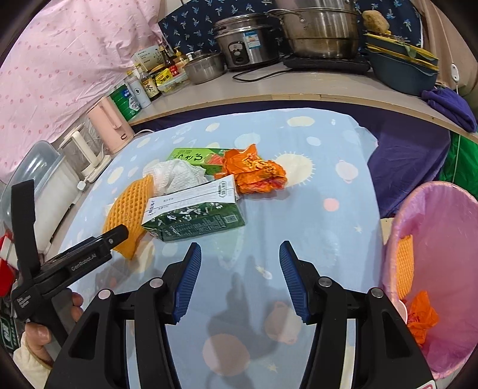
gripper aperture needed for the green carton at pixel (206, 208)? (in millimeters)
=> That'd be about 57 mm.
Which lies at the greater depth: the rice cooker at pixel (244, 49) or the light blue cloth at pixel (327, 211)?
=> I'd go with the rice cooker.
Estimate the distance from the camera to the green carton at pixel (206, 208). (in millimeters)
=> 190 mm from the camera.
